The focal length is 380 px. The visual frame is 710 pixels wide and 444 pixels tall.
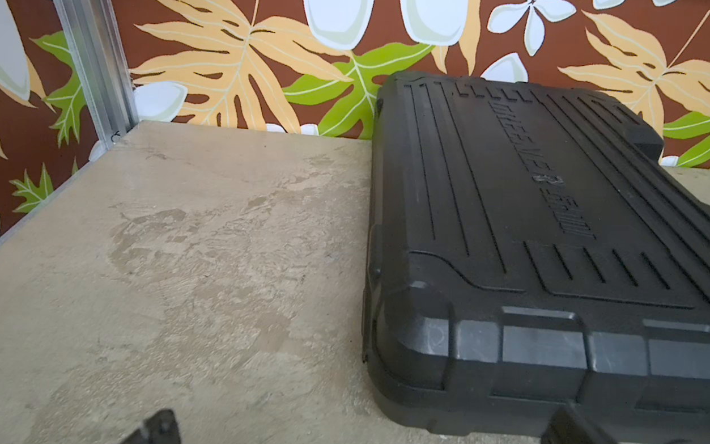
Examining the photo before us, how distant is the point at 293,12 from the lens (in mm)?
429

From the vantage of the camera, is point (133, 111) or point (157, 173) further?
point (133, 111)

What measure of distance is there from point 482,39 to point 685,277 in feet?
1.09

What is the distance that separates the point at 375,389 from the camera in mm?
183

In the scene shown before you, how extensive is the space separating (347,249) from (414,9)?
277mm

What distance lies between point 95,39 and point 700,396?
0.57m

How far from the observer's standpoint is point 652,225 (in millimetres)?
229

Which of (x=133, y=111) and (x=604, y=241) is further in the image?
(x=133, y=111)

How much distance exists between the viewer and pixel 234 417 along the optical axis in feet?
0.68

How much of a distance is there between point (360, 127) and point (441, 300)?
14.21 inches

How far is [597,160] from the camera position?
0.29m

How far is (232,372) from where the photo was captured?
22.6 centimetres

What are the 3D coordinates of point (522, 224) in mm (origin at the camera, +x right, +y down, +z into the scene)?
(100, 1, 222)

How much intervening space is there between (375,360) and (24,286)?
9.74 inches

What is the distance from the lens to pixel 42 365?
0.735 feet

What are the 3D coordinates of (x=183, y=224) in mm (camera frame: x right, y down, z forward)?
(-142, 2, 325)

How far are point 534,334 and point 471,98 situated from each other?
0.27m

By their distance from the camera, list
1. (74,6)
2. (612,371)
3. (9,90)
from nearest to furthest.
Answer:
(612,371), (9,90), (74,6)

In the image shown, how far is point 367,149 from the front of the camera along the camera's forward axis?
448 millimetres

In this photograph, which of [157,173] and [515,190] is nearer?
[515,190]

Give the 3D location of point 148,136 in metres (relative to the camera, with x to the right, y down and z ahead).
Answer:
(-0.230, -0.090, 0.437)

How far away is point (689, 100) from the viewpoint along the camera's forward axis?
18.34 inches

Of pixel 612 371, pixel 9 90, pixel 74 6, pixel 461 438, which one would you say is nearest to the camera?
pixel 612 371
